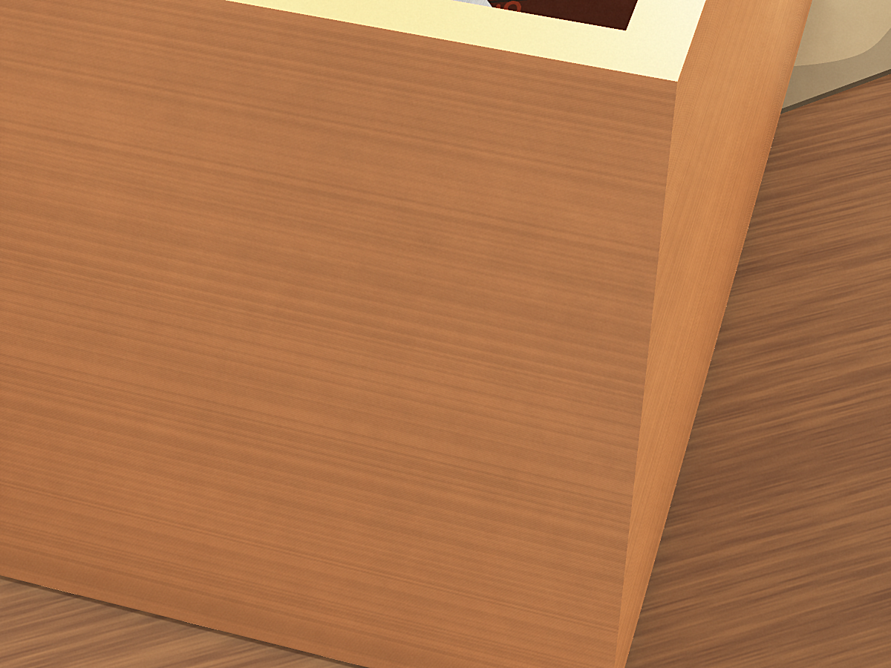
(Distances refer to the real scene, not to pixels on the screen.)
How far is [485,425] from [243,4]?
0.397 feet

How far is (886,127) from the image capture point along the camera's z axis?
0.711 meters

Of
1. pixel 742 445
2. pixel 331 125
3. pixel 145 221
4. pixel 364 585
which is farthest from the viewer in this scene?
pixel 742 445

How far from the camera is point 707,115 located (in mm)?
441

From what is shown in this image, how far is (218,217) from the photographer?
0.432 metres

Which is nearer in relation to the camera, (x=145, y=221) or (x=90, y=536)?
(x=145, y=221)

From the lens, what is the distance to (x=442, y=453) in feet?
1.527

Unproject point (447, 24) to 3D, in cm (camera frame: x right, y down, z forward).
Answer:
(0.0, -6.1, 38.2)

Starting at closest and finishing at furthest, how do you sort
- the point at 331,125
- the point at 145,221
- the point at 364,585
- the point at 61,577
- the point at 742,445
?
the point at 331,125 < the point at 145,221 < the point at 364,585 < the point at 61,577 < the point at 742,445

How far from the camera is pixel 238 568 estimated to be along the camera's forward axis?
524mm

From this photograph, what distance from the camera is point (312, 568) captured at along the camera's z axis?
51.4cm

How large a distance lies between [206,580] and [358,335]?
0.120 metres

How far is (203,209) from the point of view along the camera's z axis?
431 mm

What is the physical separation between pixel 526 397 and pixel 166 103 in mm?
106

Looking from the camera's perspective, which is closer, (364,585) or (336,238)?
(336,238)

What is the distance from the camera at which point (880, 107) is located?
72.0cm

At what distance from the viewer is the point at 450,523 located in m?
0.484

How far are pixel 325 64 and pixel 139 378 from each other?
122mm

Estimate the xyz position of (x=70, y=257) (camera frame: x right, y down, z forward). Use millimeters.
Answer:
(-88, -18, 456)

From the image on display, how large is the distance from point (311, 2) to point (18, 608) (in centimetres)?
24.3

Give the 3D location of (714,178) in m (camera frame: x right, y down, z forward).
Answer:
(0.069, -0.040, 0.495)

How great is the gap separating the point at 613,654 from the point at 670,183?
6.12 inches
